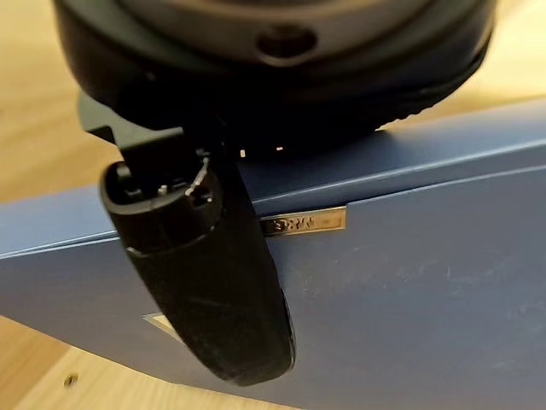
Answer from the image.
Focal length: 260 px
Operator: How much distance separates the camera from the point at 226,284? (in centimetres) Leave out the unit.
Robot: 7
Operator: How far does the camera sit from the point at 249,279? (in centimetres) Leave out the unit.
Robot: 7
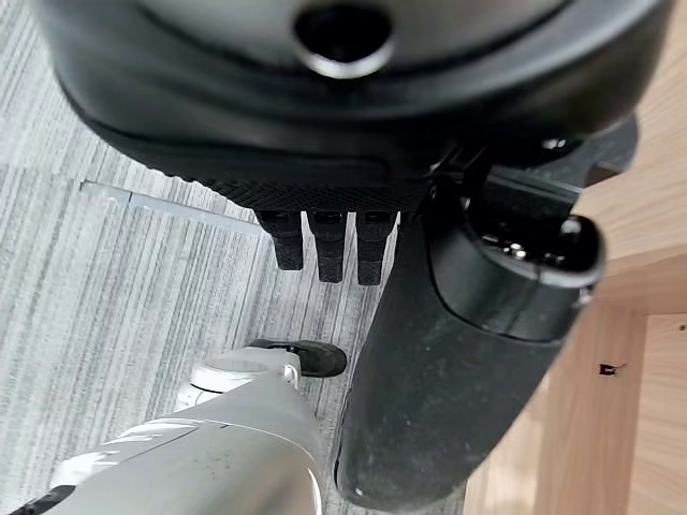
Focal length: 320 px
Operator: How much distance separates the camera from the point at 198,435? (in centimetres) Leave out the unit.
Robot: 17
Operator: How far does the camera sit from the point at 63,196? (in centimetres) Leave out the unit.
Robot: 55
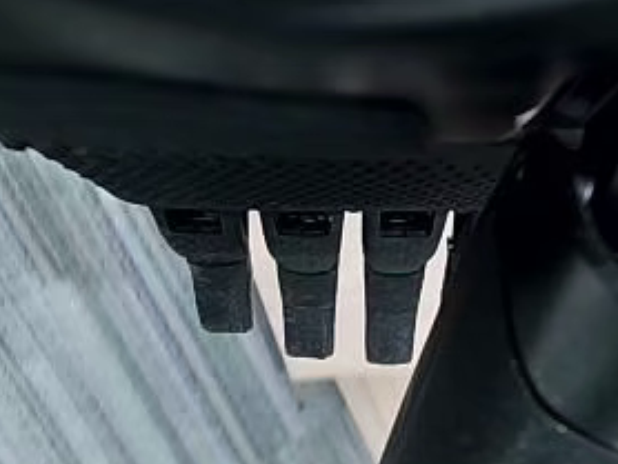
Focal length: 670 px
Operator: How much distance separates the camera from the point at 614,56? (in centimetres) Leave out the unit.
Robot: 5
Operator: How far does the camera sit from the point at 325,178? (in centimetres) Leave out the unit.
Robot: 9
